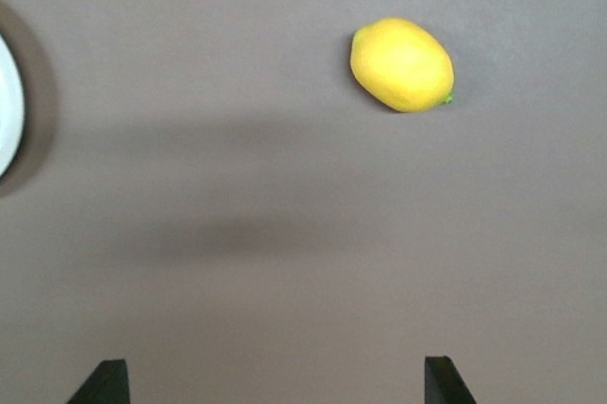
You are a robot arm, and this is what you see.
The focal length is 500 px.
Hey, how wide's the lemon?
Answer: 7.6 centimetres.
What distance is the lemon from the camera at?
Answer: 37.7 centimetres.
